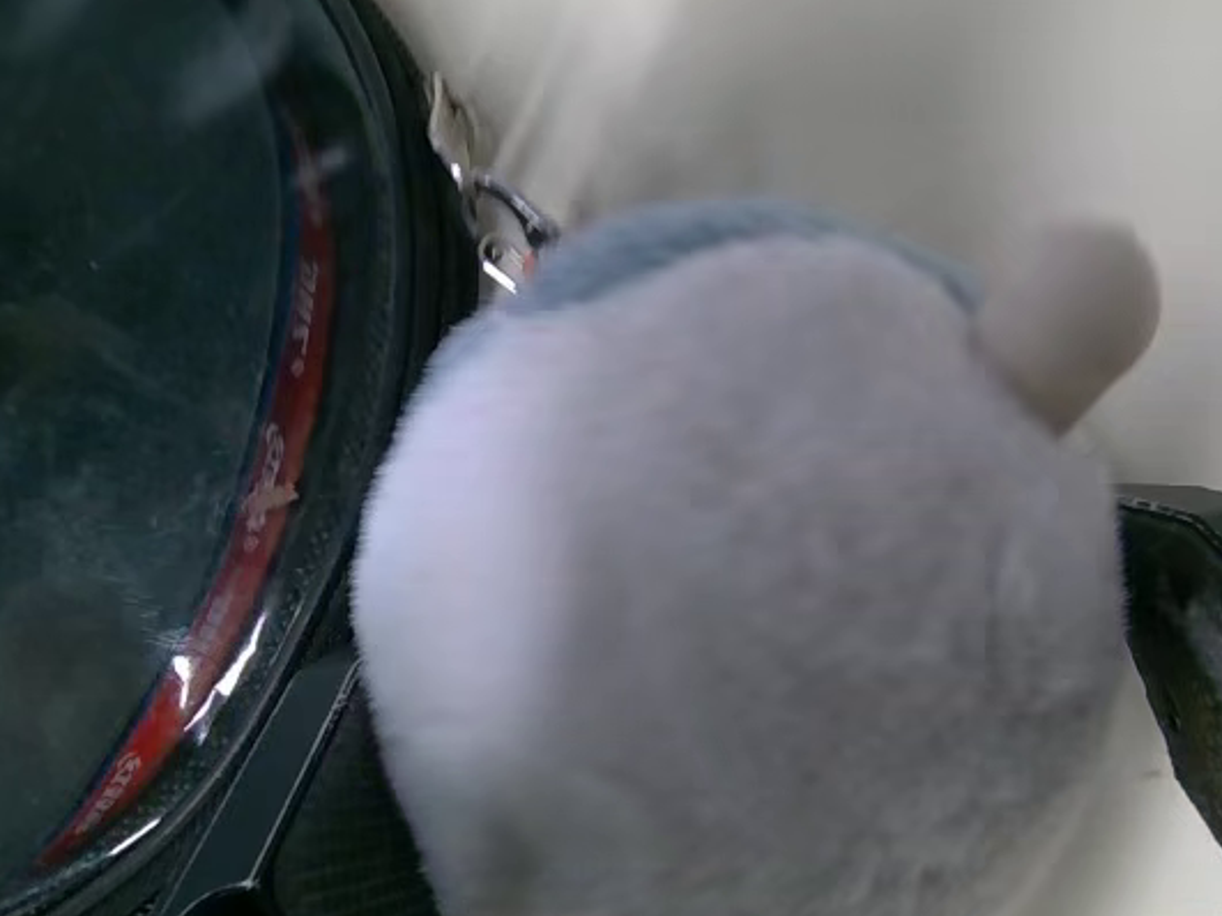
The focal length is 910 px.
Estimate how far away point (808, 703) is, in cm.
6.7
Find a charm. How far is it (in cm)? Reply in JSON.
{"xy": [760, 601], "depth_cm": 6.6}
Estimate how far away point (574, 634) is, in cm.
6.6
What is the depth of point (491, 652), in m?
0.068
